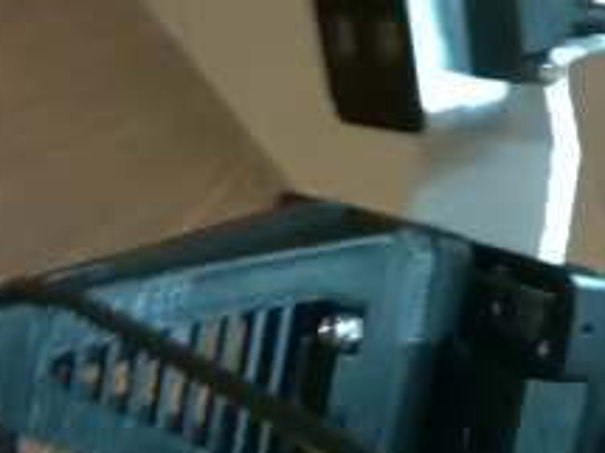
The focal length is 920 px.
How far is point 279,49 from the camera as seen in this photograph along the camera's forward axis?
0.82 m

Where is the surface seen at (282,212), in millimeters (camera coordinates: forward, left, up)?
(201, 3, 3)

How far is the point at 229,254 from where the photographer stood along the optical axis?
0.17 m

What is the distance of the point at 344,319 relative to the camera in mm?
171

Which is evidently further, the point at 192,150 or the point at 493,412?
the point at 192,150

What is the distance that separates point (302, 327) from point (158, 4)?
0.70 metres

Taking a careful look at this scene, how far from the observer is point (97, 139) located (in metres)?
0.64

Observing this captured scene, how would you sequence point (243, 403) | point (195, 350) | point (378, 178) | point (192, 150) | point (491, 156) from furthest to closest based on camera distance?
1. point (378, 178)
2. point (192, 150)
3. point (491, 156)
4. point (195, 350)
5. point (243, 403)

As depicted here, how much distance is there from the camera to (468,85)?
185 mm

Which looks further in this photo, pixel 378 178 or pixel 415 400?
pixel 378 178

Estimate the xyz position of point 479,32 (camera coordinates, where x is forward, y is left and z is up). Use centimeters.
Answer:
(18.1, -3.5, 3.8)

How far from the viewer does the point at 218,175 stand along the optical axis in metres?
0.75

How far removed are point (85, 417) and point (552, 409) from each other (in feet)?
0.26

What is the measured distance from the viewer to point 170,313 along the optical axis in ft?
0.54

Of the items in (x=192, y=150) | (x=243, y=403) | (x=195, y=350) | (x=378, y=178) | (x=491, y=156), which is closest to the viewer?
(x=243, y=403)

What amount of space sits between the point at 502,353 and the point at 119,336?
0.07m

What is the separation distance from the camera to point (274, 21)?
813mm

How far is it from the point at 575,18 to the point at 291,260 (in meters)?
0.07

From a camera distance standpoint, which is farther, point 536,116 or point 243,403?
point 536,116

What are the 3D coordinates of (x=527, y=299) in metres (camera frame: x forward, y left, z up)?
(0.168, -0.042, -0.014)

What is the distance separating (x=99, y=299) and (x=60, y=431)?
0.02 m

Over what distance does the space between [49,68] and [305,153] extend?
0.26 meters

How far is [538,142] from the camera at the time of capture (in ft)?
0.60
